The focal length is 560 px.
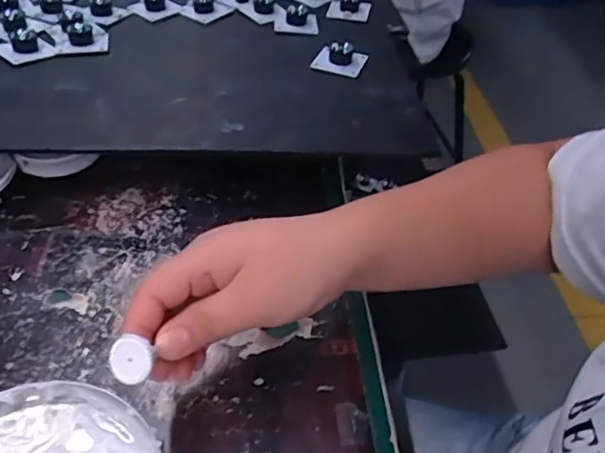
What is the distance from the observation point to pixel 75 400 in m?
0.30

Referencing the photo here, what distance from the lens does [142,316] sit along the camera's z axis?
25.4 cm

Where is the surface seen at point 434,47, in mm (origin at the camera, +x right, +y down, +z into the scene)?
(280, -379, 1177)

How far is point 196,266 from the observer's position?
0.861 ft

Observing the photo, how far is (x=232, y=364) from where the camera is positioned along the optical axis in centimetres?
32.8

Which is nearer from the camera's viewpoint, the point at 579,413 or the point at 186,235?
the point at 579,413

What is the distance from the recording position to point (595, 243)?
307 millimetres

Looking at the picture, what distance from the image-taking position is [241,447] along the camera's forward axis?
294mm

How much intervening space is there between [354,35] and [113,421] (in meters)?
0.44

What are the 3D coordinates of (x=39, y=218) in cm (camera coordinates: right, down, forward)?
(-19.3, -0.6, 40.8)

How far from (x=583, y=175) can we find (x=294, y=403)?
0.21 m

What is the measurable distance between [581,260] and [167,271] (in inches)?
9.08

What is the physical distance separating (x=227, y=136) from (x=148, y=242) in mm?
94

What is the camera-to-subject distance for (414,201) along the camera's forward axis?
1.108 ft

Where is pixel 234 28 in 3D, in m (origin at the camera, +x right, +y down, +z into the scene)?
(-0.067, -0.194, 0.544)

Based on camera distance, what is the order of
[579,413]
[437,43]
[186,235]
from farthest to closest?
[437,43] > [186,235] > [579,413]

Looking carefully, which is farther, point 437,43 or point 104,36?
point 437,43

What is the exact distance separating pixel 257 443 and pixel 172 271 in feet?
0.35

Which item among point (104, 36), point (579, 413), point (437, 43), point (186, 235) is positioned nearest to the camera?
point (579, 413)

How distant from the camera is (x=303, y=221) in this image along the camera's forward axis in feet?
0.97

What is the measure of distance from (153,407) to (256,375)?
5.9 cm

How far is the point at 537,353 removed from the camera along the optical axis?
2.838ft
